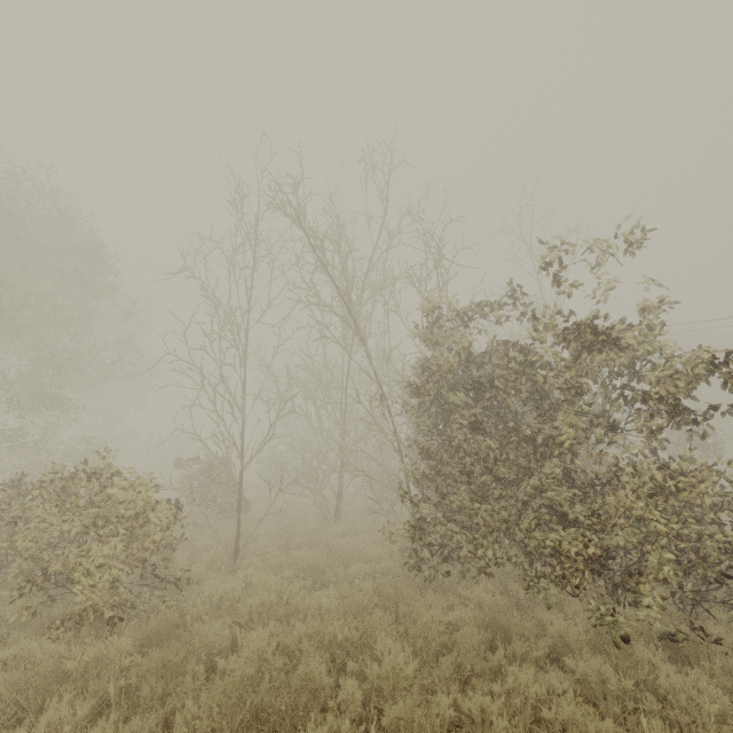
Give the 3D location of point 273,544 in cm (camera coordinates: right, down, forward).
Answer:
(-271, 518, 1066)

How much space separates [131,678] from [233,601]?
1.75 meters

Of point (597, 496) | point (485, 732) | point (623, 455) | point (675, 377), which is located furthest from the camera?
point (623, 455)

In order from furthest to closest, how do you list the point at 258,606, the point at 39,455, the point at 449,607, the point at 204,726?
the point at 39,455 > the point at 449,607 > the point at 258,606 > the point at 204,726

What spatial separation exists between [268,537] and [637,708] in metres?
8.78

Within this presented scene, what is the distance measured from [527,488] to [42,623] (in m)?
7.70

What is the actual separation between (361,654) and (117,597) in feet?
12.7

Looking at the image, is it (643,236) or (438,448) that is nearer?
(643,236)

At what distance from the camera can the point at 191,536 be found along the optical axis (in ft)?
36.1

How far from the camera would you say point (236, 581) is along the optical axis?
7480 mm

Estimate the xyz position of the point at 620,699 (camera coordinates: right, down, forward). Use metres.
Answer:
(3.08, 4.04, 4.45)

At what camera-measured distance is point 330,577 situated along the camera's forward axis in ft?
27.0

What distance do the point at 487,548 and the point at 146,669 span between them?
502cm

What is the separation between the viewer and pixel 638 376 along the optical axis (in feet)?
18.0

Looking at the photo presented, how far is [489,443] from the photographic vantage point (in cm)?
604

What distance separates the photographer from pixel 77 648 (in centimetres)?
471

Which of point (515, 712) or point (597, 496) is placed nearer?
point (515, 712)

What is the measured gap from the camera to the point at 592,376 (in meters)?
4.90

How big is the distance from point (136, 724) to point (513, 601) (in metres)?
6.56

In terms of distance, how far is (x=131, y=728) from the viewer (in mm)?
3863

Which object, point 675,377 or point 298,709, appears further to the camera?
point 675,377

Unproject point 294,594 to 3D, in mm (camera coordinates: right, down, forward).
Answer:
(-1447, 4617, 7406)

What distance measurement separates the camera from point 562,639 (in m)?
5.83
